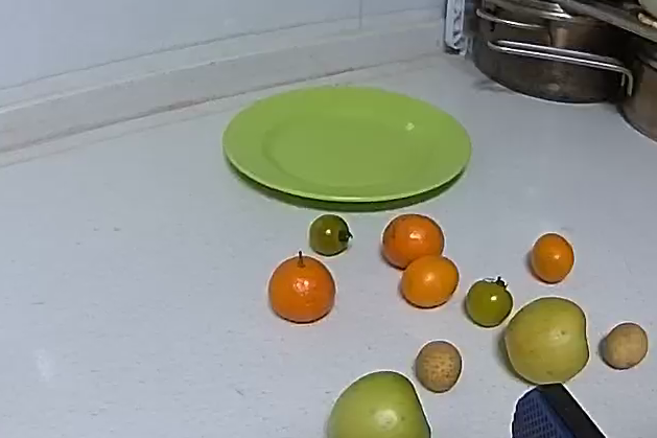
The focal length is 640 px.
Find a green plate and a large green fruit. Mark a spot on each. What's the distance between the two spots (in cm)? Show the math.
Green plate: at (334, 143), depth ≈ 59.7 cm
Large green fruit: at (380, 432), depth ≈ 28.1 cm
Gap across the image ≈ 16.3 cm
Depth gap = 59.7 - 28.1 = 31.6 cm
Straight-line distance = √(gap across the image² + depth gap²) = √(16.3² + 31.6²) = 35.6 cm
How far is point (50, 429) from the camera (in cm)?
33.3
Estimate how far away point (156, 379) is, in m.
0.364
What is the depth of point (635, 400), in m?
0.319
